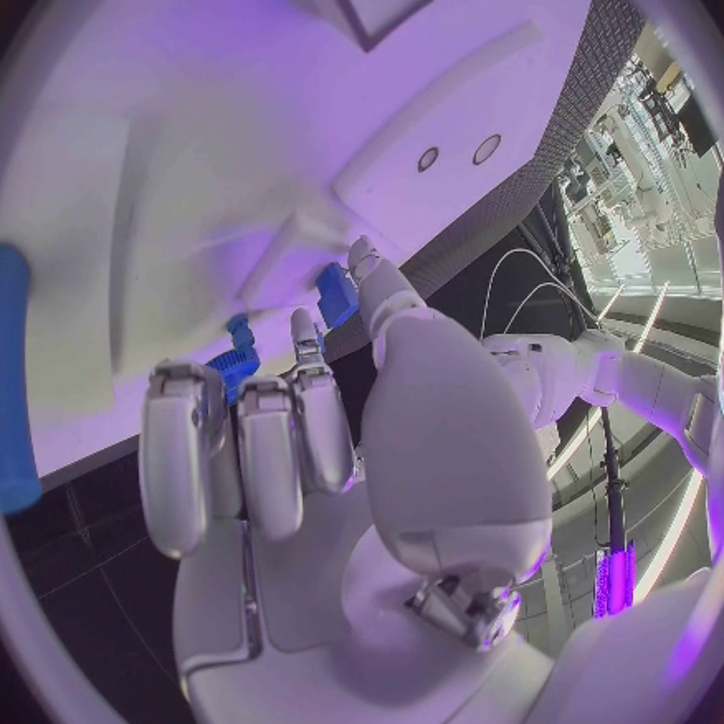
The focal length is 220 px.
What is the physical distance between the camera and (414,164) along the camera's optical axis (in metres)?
0.09

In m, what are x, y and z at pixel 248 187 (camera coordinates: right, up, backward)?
(-0.038, 0.046, -0.060)

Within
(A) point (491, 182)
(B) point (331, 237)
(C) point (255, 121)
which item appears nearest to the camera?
(C) point (255, 121)

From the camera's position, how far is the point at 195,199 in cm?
4.9

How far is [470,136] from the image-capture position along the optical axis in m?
0.08

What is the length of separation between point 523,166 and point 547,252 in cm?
53.4

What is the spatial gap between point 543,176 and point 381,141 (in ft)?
1.08

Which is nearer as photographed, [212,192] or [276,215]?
[212,192]

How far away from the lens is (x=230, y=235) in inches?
2.80

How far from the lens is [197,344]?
0.374 feet

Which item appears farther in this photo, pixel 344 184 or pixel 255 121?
pixel 344 184

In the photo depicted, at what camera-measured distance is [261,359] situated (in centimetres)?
21.7

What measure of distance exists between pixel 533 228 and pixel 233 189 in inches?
30.61

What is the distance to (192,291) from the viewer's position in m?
0.08

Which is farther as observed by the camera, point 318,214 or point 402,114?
point 318,214

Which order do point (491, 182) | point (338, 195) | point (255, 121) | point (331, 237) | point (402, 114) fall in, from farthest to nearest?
1. point (491, 182)
2. point (331, 237)
3. point (338, 195)
4. point (402, 114)
5. point (255, 121)

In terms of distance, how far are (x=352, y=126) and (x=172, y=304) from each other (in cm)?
9.3

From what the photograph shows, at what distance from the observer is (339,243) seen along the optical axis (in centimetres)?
11.6

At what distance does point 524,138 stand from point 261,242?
0.19m

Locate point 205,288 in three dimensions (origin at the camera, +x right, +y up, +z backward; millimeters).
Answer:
(-71, 26, -84)

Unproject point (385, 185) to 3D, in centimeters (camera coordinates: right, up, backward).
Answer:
(1.1, 6.5, -9.0)

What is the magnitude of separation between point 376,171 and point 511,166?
0.514 feet

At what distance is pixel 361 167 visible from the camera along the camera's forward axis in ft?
0.25
